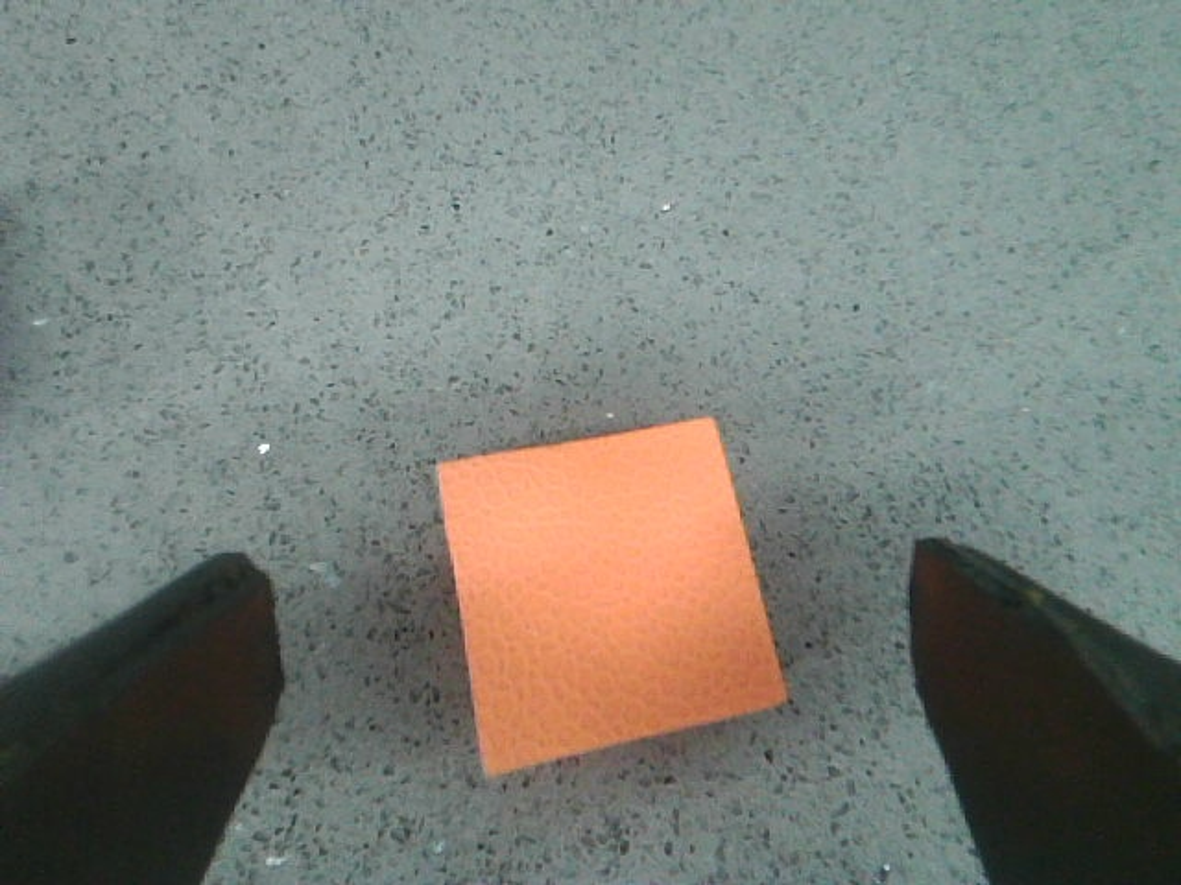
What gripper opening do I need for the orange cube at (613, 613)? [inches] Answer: ~2.3 inches
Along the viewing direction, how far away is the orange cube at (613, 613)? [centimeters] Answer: ~18.0 centimeters
